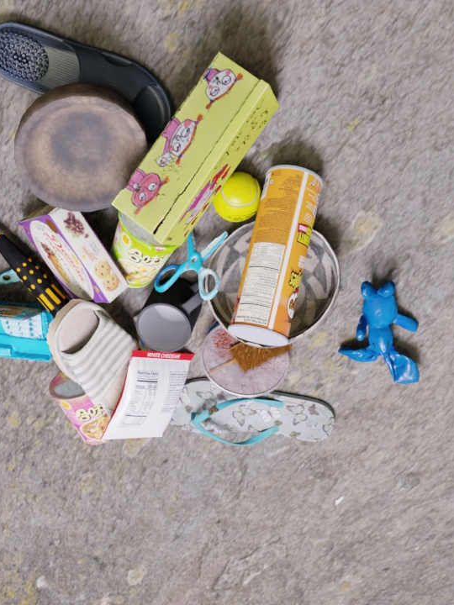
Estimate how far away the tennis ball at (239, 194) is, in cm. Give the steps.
Endpoints: (256, 179), (223, 219)
Actual span: about 6.8 cm
Span in the image = sqrt((256 - 223)^2 + (219 - 179)^2) = 52 px
Focal length: about 770 px
Depth = focal length * actual span / span in the image = 770 * 6.8 / 52 = 100.7 cm
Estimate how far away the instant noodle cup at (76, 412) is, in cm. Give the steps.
Endpoints: (50, 381), (104, 442)
Actual span: about 12.8 cm
Span in the image = sqrt((104 - 50)^2 + (442 - 381)^2) = 81 px
Depth = focal length * actual span / span in the image = 770 * 12.8 / 81 = 121.7 cm
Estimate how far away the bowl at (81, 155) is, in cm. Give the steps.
Endpoints: (14, 147), (147, 147)
Actual span: about 16.4 cm
Span in the image = 147 - 14 = 133 px
Depth = focal length * actual span / span in the image = 770 * 16.4 / 133 = 94.9 cm
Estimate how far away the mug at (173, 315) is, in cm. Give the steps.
Endpoints: (180, 278), (180, 351)
Actual span: about 10.4 cm
Span in the image = 351 - 278 = 73 px
Depth = focal length * actual span / span in the image = 770 * 10.4 / 73 = 109.7 cm
